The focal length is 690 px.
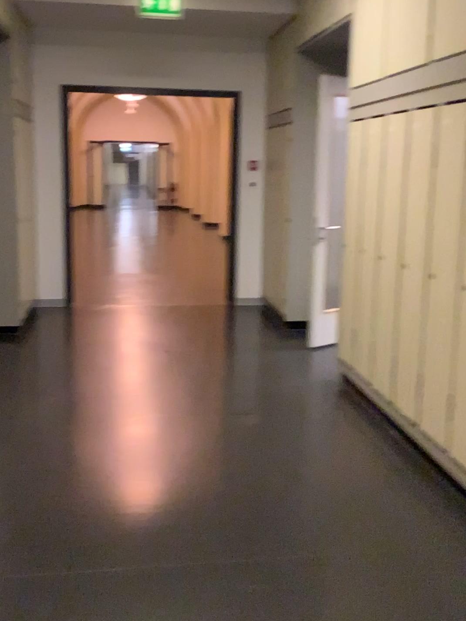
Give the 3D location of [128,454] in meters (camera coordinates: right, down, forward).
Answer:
(-0.53, 0.73, 3.54)

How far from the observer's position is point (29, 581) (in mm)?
2459

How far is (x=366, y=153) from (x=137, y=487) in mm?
2196

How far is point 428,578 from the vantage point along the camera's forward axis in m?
2.57

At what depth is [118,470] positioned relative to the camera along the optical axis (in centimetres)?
335

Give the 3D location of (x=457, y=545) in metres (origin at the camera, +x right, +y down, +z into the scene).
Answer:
(0.88, 0.92, 2.79)

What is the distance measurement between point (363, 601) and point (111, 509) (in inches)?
43.7

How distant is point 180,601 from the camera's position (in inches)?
93.9

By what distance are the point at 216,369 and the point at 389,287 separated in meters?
1.69

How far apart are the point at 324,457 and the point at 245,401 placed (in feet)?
2.93

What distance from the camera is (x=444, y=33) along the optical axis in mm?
3058

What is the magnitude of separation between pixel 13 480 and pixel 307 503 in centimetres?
134

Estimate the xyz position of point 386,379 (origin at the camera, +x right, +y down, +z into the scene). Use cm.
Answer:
(83, 37, 382)

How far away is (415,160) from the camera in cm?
347

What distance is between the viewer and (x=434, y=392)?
3300 millimetres

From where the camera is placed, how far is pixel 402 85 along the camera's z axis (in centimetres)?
350

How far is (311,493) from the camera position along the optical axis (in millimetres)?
3186
